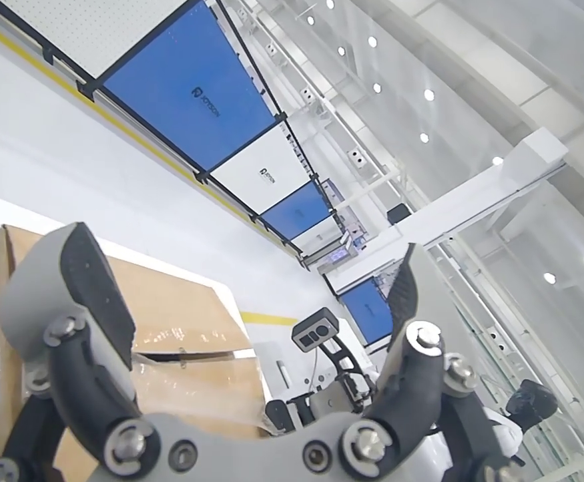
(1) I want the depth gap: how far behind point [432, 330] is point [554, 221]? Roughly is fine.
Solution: 5.3 m
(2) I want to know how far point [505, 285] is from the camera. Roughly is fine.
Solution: 6.2 m
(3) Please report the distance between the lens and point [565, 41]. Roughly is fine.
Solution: 4.0 m
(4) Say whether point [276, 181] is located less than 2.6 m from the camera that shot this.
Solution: nope
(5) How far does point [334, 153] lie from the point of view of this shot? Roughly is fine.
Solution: 6.7 m
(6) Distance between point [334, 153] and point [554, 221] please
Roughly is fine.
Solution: 3.8 m
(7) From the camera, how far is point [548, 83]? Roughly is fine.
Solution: 4.7 m
